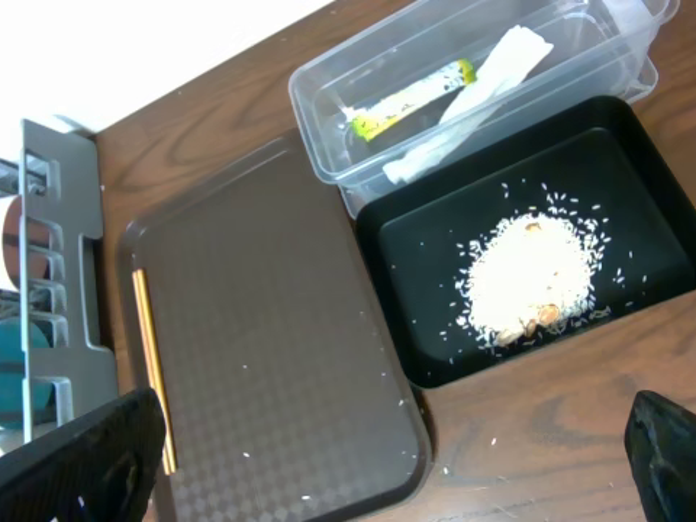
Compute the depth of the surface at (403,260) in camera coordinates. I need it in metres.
I'd estimate 0.472 metres.
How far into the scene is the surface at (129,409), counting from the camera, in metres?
Somewhere near 0.089 metres.
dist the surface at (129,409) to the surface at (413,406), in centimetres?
They're about 36.9 centimetres apart.
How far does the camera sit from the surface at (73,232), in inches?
Maybe 23.9 inches.
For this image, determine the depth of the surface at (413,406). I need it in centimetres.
About 42.8 centimetres.
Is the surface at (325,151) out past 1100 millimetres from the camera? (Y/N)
N.
